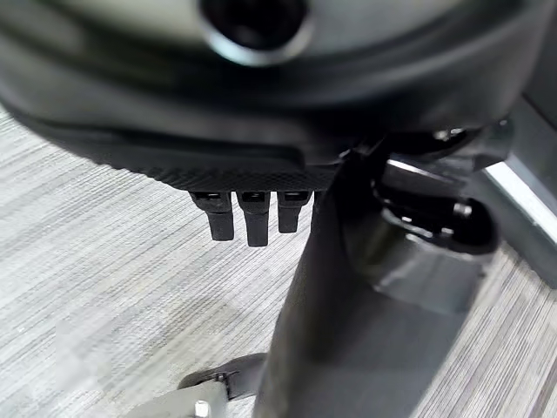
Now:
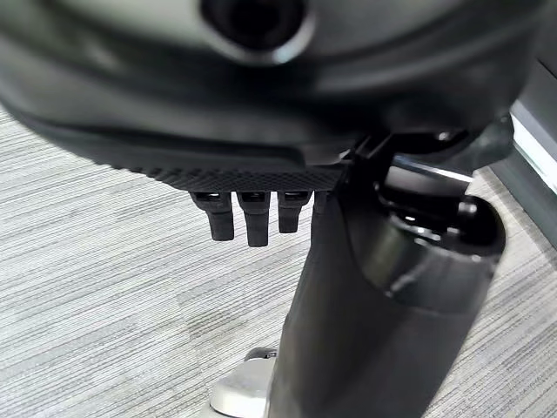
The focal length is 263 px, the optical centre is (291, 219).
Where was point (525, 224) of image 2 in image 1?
hidden
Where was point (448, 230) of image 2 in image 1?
on the gripper
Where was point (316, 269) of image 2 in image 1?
on the gripper
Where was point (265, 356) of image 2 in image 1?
[200, 379]
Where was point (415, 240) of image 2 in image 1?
moved
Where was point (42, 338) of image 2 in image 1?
out of view
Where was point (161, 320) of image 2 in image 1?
[67, 378]
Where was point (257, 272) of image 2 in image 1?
[172, 291]
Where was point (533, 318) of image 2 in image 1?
hidden
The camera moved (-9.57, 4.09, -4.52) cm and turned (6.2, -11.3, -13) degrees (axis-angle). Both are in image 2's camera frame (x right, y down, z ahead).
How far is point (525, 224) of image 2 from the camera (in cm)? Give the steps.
Same point in image 1: hidden, so can't triangulate
Depth by eye ~ 76.5 cm
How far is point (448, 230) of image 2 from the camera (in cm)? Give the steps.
Same point in image 1: it moves with the camera, so can't triangulate
Depth by eye ~ 5.6 cm
